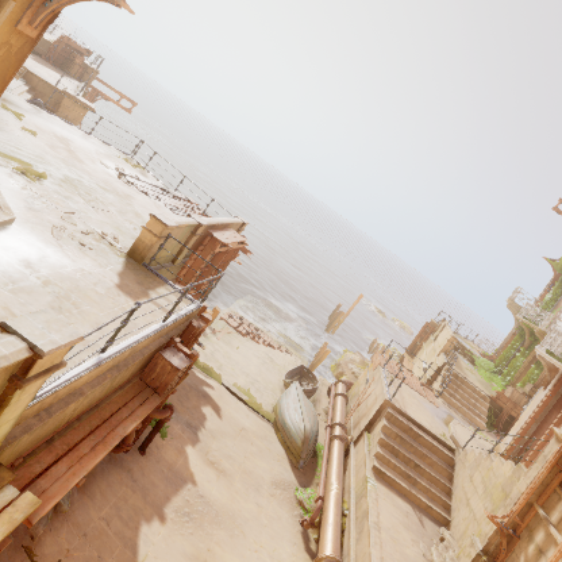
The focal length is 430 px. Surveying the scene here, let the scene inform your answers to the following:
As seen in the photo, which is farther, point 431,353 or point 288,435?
point 431,353

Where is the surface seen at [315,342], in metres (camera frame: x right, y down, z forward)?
(3.61, 5.63, 42.53)

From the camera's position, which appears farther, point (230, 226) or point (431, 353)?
point (431, 353)

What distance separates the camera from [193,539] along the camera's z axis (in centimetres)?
979

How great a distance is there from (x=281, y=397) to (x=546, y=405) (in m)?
10.3

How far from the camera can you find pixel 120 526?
8740mm

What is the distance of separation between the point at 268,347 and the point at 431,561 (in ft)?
61.3

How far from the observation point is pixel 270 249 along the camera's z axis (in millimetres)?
70631

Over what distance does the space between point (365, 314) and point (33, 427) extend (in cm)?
6934

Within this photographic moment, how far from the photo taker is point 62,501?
310 inches

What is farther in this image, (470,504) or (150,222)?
(470,504)

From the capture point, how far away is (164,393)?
362 inches

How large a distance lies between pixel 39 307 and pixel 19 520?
125 inches

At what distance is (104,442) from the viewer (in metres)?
7.35

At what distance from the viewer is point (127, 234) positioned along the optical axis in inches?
488

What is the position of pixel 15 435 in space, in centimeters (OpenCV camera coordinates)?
(-292, 168, 562)

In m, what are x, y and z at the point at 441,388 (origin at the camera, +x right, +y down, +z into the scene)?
(8.03, 5.21, 21.35)

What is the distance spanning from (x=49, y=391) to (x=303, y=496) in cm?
991

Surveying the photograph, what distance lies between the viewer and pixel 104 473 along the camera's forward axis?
9.24 meters

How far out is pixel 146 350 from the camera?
8.67 metres

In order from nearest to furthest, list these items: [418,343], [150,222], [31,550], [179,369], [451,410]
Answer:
[31,550] → [179,369] → [150,222] → [451,410] → [418,343]

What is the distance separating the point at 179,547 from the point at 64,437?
12.6 ft

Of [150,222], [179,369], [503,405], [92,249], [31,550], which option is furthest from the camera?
[503,405]
